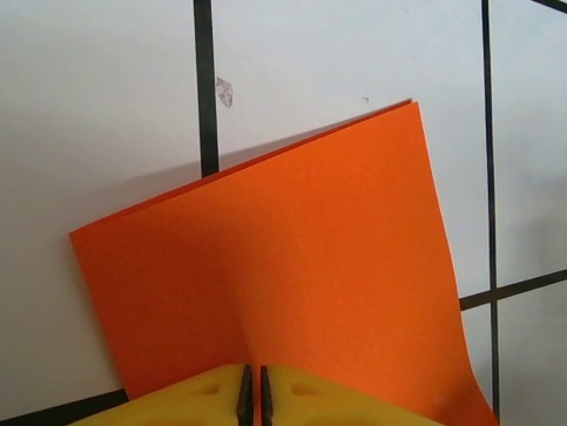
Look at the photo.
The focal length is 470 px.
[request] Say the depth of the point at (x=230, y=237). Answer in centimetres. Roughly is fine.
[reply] about 9 centimetres
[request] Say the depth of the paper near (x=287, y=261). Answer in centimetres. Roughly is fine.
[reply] about 10 centimetres
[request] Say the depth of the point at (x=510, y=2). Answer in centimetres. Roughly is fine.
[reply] about 16 centimetres
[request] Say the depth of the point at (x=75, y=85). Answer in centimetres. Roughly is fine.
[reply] about 7 centimetres
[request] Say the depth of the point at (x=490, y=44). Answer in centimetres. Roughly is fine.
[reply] about 15 centimetres
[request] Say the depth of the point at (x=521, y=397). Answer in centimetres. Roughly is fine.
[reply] about 16 centimetres
